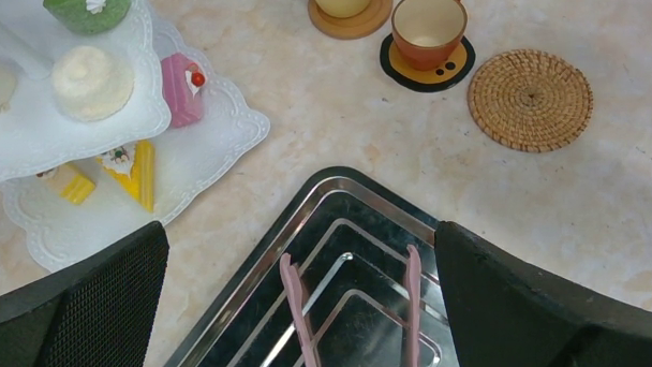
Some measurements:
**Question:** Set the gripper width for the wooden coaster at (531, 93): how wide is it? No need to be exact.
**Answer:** 0.11 m.

